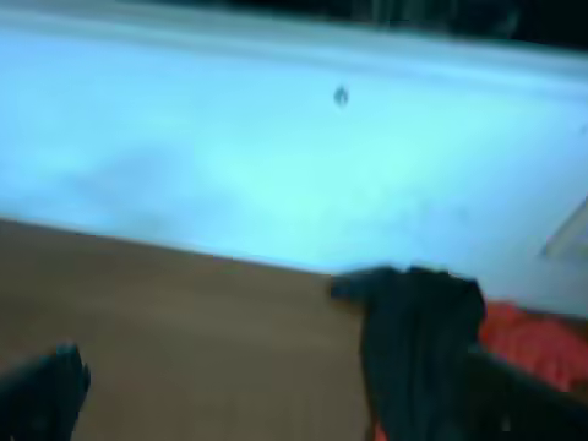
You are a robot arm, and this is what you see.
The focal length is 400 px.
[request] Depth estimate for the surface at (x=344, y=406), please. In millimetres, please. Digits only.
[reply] 542
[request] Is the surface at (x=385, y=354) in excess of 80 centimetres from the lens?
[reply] No.
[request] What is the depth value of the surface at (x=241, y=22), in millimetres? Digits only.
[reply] 432
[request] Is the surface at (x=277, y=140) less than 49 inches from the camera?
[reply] Yes.
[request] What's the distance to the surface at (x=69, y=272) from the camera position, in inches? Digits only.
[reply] 24.5
